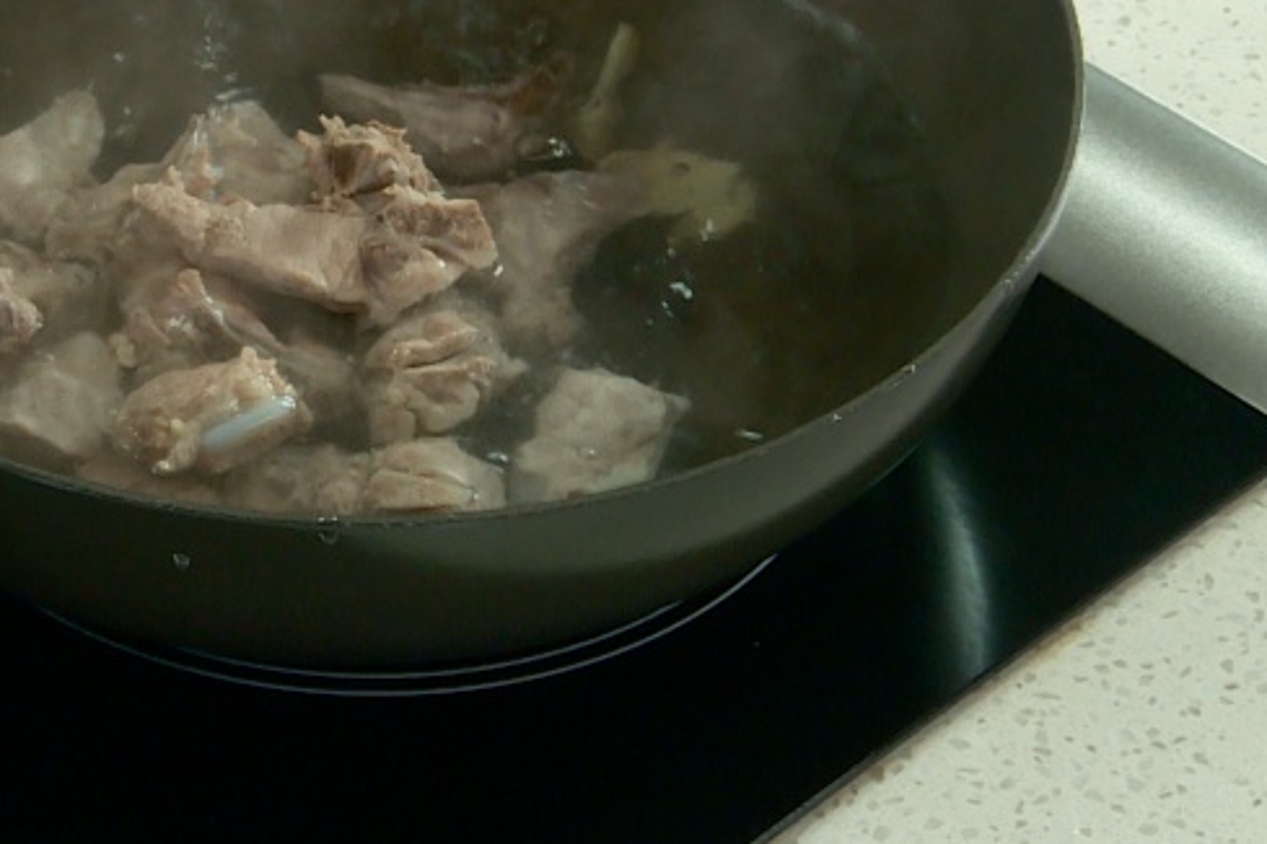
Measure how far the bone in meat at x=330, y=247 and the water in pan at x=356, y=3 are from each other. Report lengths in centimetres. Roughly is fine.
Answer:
About 8cm.
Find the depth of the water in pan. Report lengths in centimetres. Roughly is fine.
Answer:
The water in pan sits about 70cm away.
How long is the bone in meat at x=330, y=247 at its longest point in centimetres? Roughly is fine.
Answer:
I'd say 7cm.
